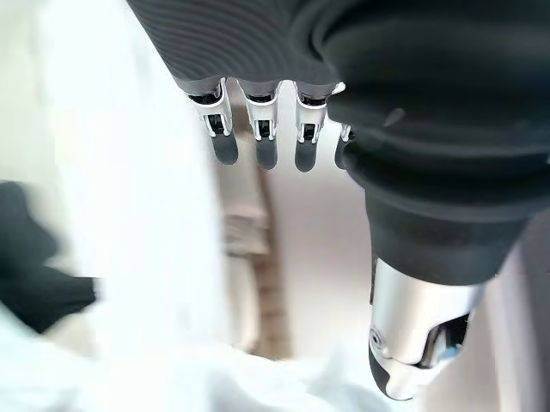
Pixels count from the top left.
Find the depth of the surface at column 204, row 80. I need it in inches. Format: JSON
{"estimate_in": 3.9}
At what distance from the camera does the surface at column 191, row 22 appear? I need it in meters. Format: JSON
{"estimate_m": 0.066}
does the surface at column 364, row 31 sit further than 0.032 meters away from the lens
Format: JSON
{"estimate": true}
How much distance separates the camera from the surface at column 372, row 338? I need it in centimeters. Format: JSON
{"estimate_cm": 9.0}
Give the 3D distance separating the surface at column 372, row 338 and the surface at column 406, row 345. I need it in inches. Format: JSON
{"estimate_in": 0.5}
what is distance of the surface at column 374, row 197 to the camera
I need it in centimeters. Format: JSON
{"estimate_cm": 6.7}
